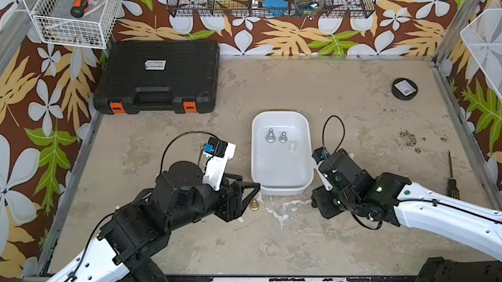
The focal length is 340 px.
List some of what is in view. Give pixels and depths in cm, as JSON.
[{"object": "red black screwdriver", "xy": [80, 5], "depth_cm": 81.0}, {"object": "black tool case", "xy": [133, 76], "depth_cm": 110.7}, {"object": "blue object in basket", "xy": [277, 6], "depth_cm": 95.7}, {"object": "black round tape disc", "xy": [403, 88], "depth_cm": 112.6}]
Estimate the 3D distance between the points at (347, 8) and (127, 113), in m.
0.780
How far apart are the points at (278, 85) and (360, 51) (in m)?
0.348
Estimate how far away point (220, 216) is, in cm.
63.3
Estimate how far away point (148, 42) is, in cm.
119.9
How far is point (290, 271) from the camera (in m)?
0.800
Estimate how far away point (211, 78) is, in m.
1.090
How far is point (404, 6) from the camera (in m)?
1.108
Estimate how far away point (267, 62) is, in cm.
122.4
